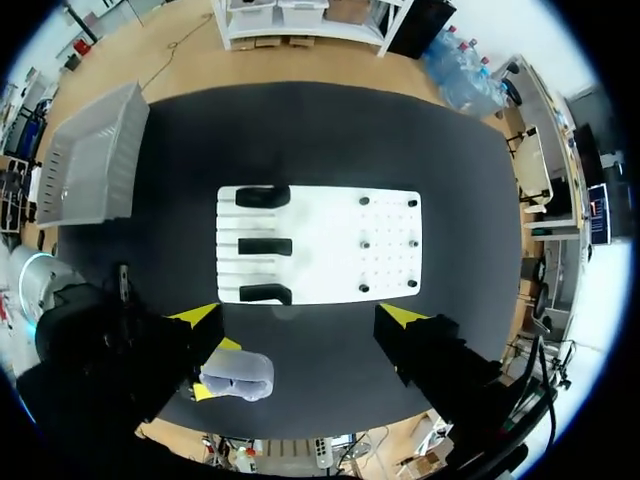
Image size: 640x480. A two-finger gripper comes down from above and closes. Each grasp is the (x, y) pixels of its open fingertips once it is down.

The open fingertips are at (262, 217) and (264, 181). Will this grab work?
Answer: Yes

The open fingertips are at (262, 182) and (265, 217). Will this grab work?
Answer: Yes

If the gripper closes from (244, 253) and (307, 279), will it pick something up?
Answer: No

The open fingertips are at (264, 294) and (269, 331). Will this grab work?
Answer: No

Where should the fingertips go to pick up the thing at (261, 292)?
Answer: [[266, 275], [267, 306]]

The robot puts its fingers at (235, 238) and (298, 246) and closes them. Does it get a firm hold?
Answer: Yes

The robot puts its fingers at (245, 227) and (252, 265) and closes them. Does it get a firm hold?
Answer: Yes

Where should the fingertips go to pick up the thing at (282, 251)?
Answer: [[266, 229], [266, 262]]

